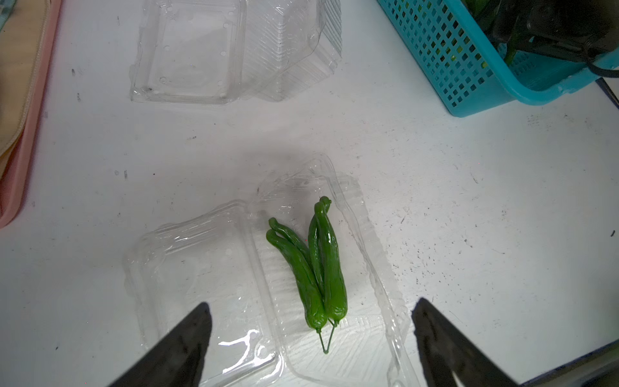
Of pixel (119, 240) and pixel (444, 363), which lies nearer to the camera?
Pixel (444, 363) is closer to the camera.
What's the z-distance of pixel (245, 85) from the camera?
It's 29.7 cm away.
what is distance of pixel (513, 271) to the camera
Depth: 27.9 cm.
Find the distance between pixel (81, 354) and the camera.
It's 22.1 cm away.
What's the distance from my viewpoint to pixel (319, 351)?
24.1 cm, roughly.
How far is pixel (117, 251) from where the picture was taken?
It's about 24.2 cm away.
